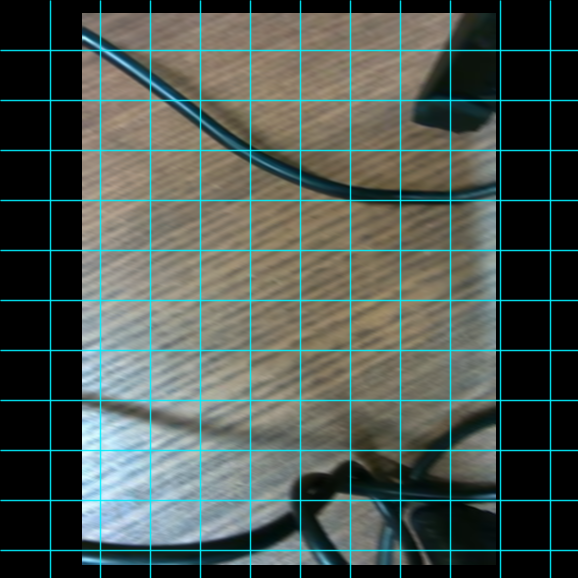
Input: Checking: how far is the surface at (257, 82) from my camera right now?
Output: 10.9cm.
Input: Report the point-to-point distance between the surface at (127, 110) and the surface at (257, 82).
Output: 3.5cm.
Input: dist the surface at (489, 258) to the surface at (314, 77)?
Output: 6.8cm.
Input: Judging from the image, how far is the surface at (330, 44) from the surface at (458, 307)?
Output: 7.9cm.
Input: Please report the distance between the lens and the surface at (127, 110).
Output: 10.7cm.
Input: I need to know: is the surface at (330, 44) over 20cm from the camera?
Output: Nope.
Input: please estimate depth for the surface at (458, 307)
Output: 10.3cm.
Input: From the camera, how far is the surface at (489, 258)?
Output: 10.5cm.
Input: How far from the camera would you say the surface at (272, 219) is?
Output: 10.5cm.
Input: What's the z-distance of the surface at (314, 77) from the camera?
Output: 11.0cm.
